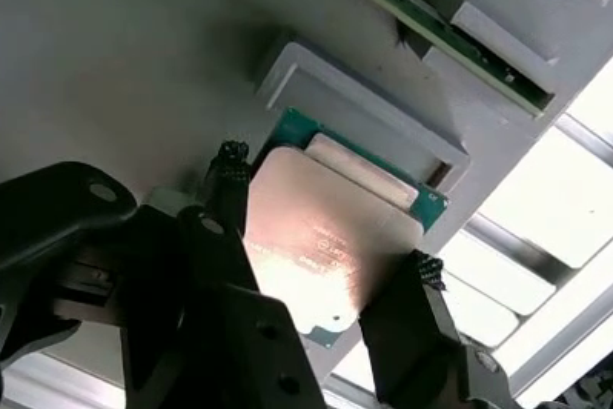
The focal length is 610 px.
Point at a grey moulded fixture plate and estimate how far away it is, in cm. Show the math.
Pixel: (303, 79)
Edge pixels: (265, 64), (468, 162)
Apparent size = sqrt((468 - 265)^2 + (162 - 64)^2) = 225 px
Physical size: about 5.9 cm
Distance = focal length * physical size / apparent size = 610 * 5.9 / 225 = 16.0 cm
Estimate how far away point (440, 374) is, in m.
0.123
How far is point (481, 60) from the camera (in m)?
0.135
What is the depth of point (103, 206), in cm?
10.3
